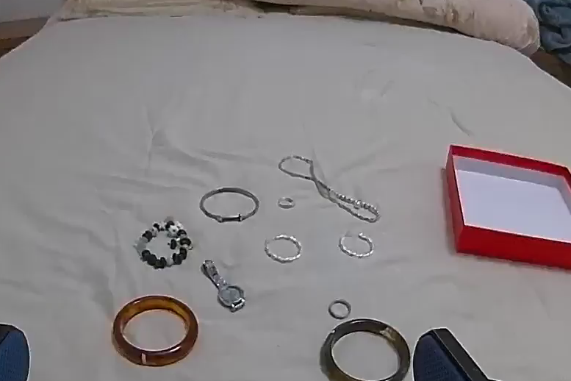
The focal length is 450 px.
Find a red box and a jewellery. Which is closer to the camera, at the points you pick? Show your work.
Red box: at (511, 206), depth ≈ 52.1 cm
Jewellery: at (156, 302), depth ≈ 40.9 cm
Compare the depths: 40.9 < 52.1
Closer: jewellery
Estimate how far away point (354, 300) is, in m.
0.412
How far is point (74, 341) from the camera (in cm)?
37.5
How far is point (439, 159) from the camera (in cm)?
63.6
